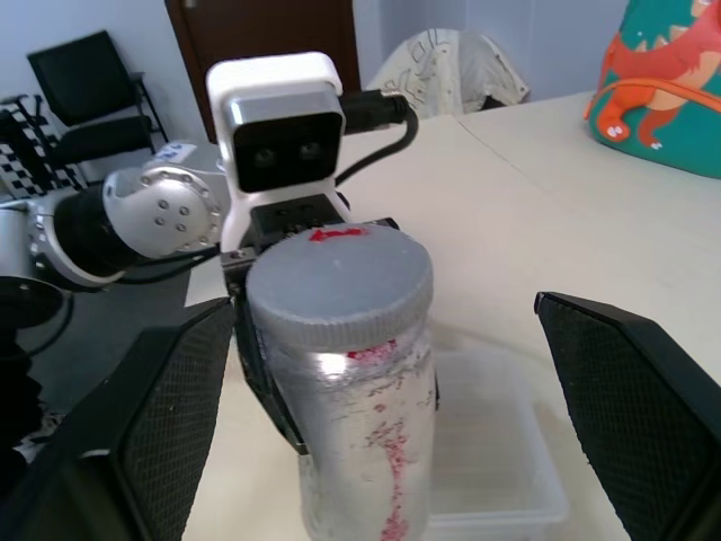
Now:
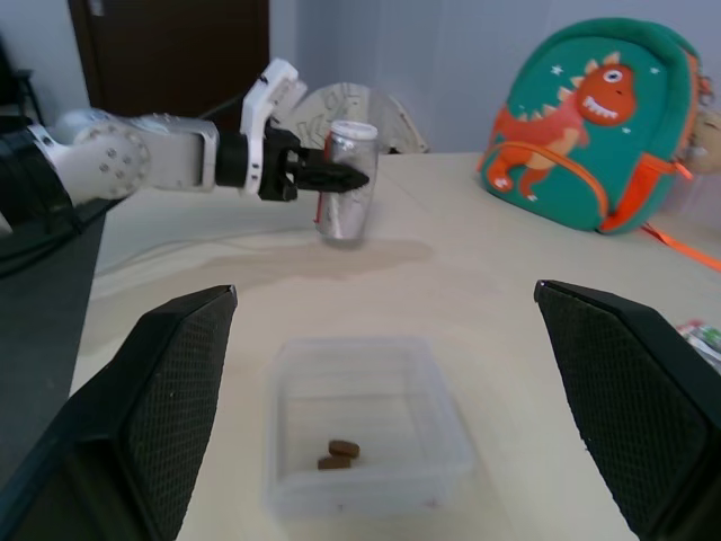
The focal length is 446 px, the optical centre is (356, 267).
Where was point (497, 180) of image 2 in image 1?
[610, 129]
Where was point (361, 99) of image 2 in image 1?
[450, 46]
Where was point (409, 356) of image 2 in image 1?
[500, 361]
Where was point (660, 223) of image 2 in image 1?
out of view
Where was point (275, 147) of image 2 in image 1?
moved
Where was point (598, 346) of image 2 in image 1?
on the gripper
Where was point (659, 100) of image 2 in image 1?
out of view
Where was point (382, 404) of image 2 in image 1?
[471, 415]
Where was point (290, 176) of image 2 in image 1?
moved
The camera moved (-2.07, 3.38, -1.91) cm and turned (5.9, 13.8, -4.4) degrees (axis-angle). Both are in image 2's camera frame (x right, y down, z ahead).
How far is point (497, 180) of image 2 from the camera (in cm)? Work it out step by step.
In image 1: (610, 129)
Lens distortion: small
Corrected for the turn = (610, 129) rotated by (-5.9, -13.8, 4.4) degrees = (486, 202)
Shift in y = 202 - 180 = 22 px
Pixels from centre = 202 - 267 = -65 px
Depth = (focal length * move down - pixels from centre * move ahead) / shift = (446 * 3.38 - (-65) * (-1.91)) / 22 = (1507.48 - 124.15) / 22 = 1383.33 / 22 = 62.9 cm
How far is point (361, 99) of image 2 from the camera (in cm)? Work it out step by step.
In image 1: (450, 46)
Lens distortion: small
Corrected for the turn = (450, 46) rotated by (-5.9, -13.8, 4.4) degrees = (353, 108)
Shift in y = 108 - 99 = 9 px, too small to triangulate
Estimated depth: about 139.3 cm
